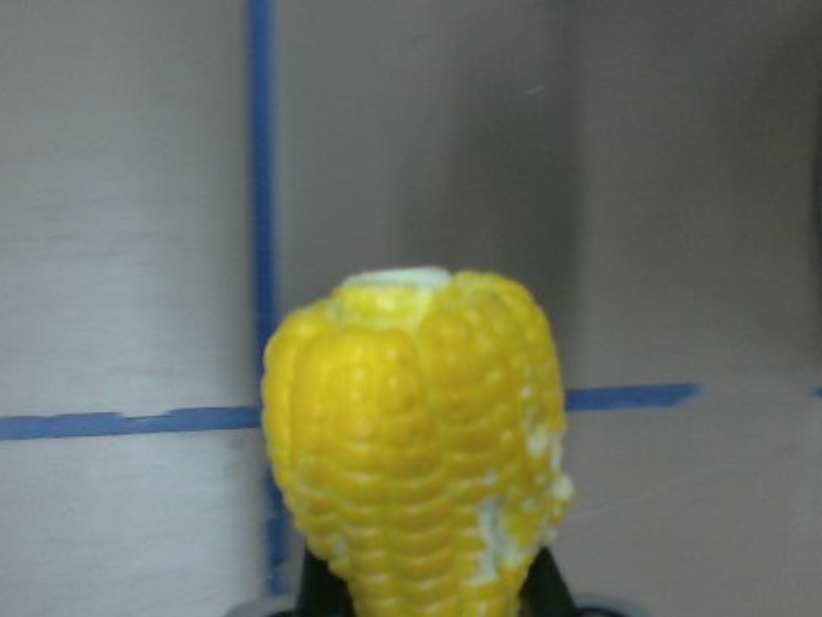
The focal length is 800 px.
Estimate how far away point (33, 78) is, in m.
0.315
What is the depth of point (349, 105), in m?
0.322
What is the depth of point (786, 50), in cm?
32.6
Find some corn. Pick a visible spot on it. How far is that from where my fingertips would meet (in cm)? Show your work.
Where the fingertips would meet: pixel (419, 563), depth ≈ 16.0 cm
Corn: pixel (415, 421), depth ≈ 11.9 cm
Ahead = object depth − fingertip depth = 11.9 − 16.0 = -4.1 cm
Right of the fingertips ≈ -0.4 cm
Down from the fingertips ≈ -3.6 cm
Straight-line distance = √(ahead² + right² + down²) = √((-4.1)² + (-0.4)² + (-3.6)²) = 5.5 cm
